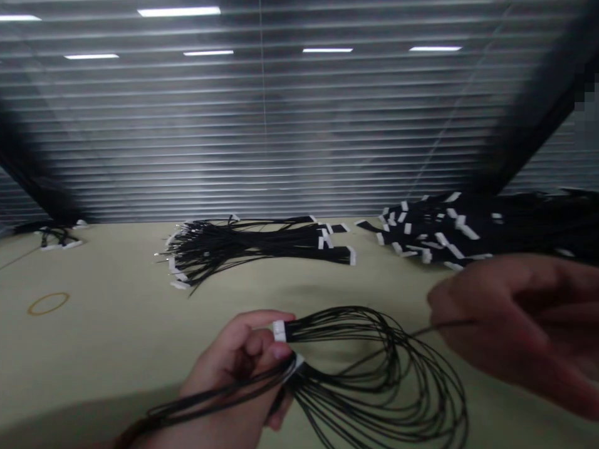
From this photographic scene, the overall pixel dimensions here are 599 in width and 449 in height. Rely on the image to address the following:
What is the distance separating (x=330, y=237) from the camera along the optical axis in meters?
0.437

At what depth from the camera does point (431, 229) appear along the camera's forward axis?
42.2 centimetres

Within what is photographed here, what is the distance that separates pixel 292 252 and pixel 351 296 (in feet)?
0.431

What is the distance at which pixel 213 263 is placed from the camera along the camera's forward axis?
12.73 inches

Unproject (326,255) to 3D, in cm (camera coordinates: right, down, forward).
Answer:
(4.5, 7.5, 37.1)

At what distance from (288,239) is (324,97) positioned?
1.773ft

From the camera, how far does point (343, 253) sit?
0.381m

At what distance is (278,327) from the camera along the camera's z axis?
151mm

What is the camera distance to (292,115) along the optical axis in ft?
1.880

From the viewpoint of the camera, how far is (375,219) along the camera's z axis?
1.714 ft

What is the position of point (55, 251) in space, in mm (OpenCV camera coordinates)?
(-480, 71, 310)

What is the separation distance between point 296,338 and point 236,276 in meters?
0.181

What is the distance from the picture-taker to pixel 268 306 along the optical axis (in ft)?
0.870

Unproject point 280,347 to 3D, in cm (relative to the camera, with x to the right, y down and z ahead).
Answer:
(-1.4, 11.7, 14.0)

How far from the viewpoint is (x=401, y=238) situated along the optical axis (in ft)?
1.379

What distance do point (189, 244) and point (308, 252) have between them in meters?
0.232
